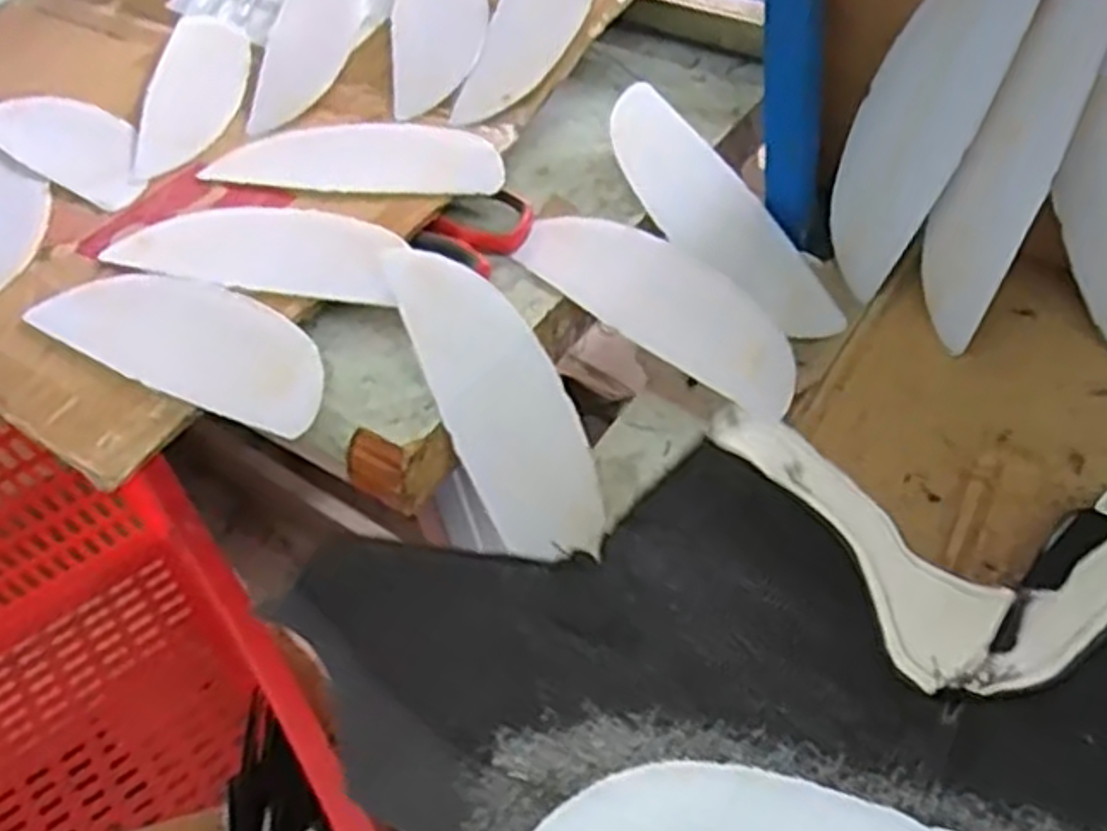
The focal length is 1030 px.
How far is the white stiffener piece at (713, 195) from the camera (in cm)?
65.6
